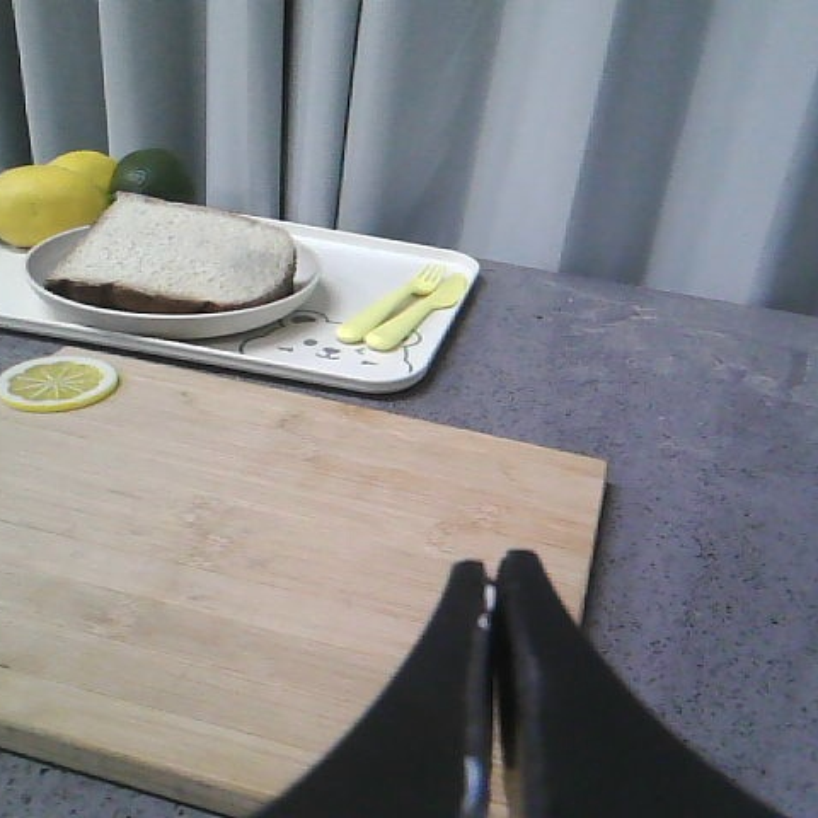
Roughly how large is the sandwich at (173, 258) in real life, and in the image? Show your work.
Physical size ~ 13.7 cm
Edge pixels: (79, 245), (293, 275)
Size in pixels = sqrt((293 - 79)**2 + (275 - 245)**2) = 216 px
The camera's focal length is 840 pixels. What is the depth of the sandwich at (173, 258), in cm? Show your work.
Distance from the camera = focal length * physical size / size in pixels = 840 * 13.7 / 216 = 53.3 cm
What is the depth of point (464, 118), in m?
0.789
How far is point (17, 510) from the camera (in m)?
0.366
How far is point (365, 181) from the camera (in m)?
0.787
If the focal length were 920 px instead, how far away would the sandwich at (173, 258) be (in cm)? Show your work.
Distance from the camera = focal length * physical size / size in pixels = 920 * 13.7 / 216 = 58.4 cm
